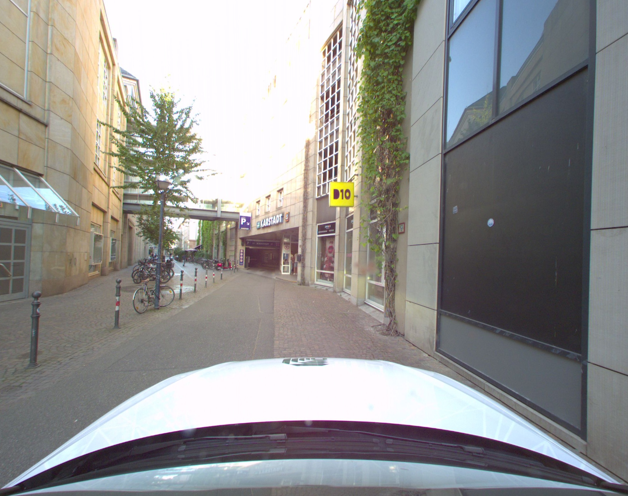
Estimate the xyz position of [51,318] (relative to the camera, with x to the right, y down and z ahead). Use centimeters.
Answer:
(-616, 162, 607)

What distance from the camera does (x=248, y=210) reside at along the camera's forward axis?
2529cm

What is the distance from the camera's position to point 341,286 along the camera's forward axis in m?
11.8

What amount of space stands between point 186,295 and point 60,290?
13.3 ft

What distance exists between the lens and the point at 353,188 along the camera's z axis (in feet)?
30.5

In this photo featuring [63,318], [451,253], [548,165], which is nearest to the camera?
[548,165]

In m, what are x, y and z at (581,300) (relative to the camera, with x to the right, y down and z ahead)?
(2.08, 0.41, 2.24)

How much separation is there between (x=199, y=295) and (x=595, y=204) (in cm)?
1110

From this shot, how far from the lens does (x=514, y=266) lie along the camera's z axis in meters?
2.92

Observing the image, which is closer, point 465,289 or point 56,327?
point 465,289

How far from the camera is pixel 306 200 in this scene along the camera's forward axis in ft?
49.4

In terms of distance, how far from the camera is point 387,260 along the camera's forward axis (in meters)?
6.03

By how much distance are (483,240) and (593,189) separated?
1.21 m

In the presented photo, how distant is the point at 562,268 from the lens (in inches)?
95.3

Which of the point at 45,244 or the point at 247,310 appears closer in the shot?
the point at 247,310

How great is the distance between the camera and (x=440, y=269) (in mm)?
4195

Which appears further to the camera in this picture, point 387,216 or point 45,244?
point 45,244

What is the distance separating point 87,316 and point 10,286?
11.7ft

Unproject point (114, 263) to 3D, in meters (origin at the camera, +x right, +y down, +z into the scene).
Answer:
(-15.48, 1.18, 20.44)

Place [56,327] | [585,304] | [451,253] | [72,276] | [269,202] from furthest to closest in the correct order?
[269,202] > [72,276] > [56,327] > [451,253] > [585,304]

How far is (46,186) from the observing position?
841 centimetres

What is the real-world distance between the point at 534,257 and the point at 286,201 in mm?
15798

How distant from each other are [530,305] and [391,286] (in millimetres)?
3204
